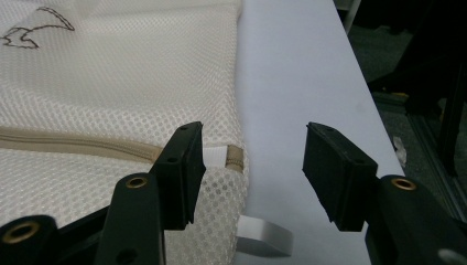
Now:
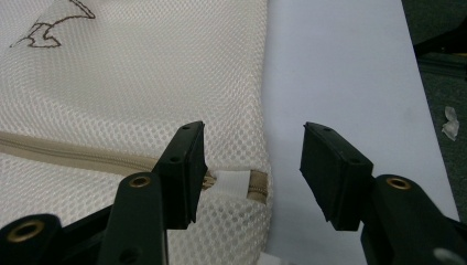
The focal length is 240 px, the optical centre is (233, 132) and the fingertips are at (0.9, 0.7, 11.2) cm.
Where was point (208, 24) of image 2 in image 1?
[184, 37]
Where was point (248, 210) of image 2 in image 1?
[227, 177]
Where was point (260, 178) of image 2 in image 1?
[236, 152]
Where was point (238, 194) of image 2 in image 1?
[217, 164]
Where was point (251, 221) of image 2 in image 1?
[230, 186]
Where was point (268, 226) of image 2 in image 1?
[245, 194]
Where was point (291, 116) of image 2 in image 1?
[261, 109]
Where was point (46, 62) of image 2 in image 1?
[22, 59]
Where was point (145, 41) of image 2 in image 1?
[124, 50]
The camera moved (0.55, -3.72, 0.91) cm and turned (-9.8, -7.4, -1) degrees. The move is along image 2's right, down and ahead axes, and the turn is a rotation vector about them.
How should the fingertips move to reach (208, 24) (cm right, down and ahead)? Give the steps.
Same point in image 1: (184, 37)
Lens distortion: small
Corrected for the turn = (184, 37) rotated by (9.8, 7.4, 1) degrees = (215, -13)
Parallax in y = -13 − 24 = -37 px
Pixels from centre = -13 − 132 = -145 px
Depth = (focal length × move down − pixels from centre × move ahead) ÷ parallax = (240 × (-3.72) − (-145) × 0.91) ÷ (-37) = (-892.8 − (-131.95)) ÷ (-37) = -760.85 ÷ (-37) = 20.6 cm
Right of the camera = (x − centre x) × depth ÷ focal length = (208 − 233) × 20.6 ÷ 240 = -2.1 cm
Down from the camera = (y − centre y) × depth ÷ focal length = (24 − 132) × 20.6 ÷ 240 = -9.3 cm
Offset = (right, down, depth) − fingertips = (-2.1, -9.3, 20.6) − (0.9, 0.7, 11.2) = (-3.0, -10.0, 9.4) cm
If I closed now, would that point be between the fingertips? no
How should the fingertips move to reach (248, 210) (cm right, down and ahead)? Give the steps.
Same point in image 1: (227, 177)
Lens distortion: small
Corrected for the turn = (227, 177) rotated by (9.8, 7.4, 1) degrees = (258, 136)
Parallax in y = 136 − 210 = -74 px
Pixels from centre = 136 − 132 = 4 px
Depth = (focal length × move down − pixels from centre × move ahead) ÷ parallax = (240 × (-3.72) − 4 × 0.91) ÷ (-74) = (-892.8 − 3.64) ÷ (-74) = -896.44 ÷ (-74) = 12.1 cm
Right of the camera = (x − centre x) × depth ÷ focal length = (248 − 233) × 12.1 ÷ 240 = 0.8 cm
Down from the camera = (y − centre y) × depth ÷ focal length = (210 − 132) × 12.1 ÷ 240 = 3.9 cm
Offset = (right, down, depth) − fingertips = (0.8, 3.9, 12.1) − (0.9, 0.7, 11.2) = (-0.1, 3.2, 0.9) cm
If I closed now, would that point be between the fingertips? no
